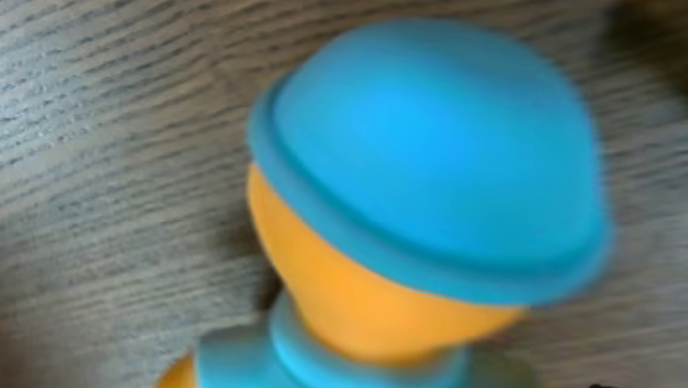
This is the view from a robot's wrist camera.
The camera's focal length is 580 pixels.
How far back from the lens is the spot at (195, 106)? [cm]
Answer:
11.6 cm.
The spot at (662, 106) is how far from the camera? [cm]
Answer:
11.2 cm.
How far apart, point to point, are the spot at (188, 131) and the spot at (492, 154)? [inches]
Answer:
2.7 in.
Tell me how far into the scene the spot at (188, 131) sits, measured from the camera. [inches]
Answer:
4.6 in.
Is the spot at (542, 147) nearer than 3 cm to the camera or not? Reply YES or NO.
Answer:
NO.
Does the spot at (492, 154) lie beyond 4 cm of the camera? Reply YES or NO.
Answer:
YES.
